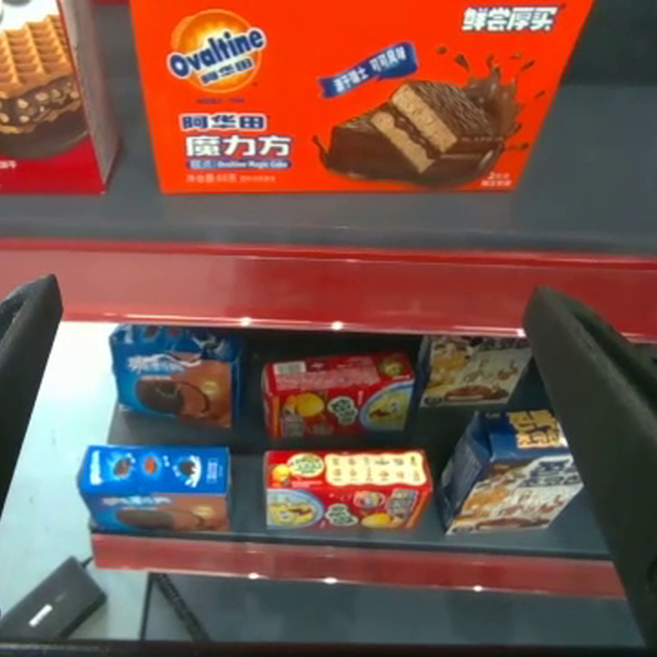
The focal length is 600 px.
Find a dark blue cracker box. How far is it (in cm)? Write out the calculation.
Location: (148, 486)
Opposite edges: (79, 488), (229, 488)
Size in the image = 229 − 79 = 150 px
Real size ≈ 13.1 cm
Depth = focal length × real size / size in the image = 600 × 13.1 / 150 = 52.4 cm
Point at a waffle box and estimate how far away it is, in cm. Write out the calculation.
Location: (314, 93)
Opposite edges: (145, 96), (553, 96)
Size in the image = 553 − 145 = 408 px
Real size ≈ 16.6 cm
Depth = focal length × real size / size in the image = 600 × 16.6 / 408 = 24.4 cm
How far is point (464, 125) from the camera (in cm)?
25.1
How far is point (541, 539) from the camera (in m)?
0.553
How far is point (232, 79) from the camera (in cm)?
23.6
